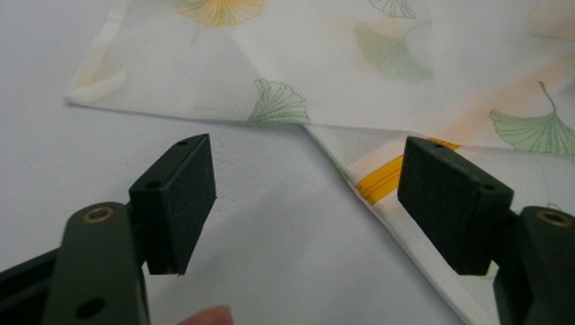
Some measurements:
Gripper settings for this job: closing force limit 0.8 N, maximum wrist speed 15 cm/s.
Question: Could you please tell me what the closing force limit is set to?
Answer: 0.8 N

Question: which is deeper the spot at <450, 27> or the spot at <33, 144>
Answer: The spot at <450, 27>.

Question: What's the front-to-back distance from the spot at <113, 198> to the cloth at <380, 61>, relative to the camera?
Answer: 40 mm.

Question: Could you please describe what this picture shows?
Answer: Two dark gripper fingers are open above a pale surface, near white fabric with a leaf print and a yellow-orange strip.

Question: Tell me how far into the scene the spot at <286, 239> sits, measured from the camera.
Answer: 130 mm.

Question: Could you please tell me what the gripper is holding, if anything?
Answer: Nothing; it appears empty.

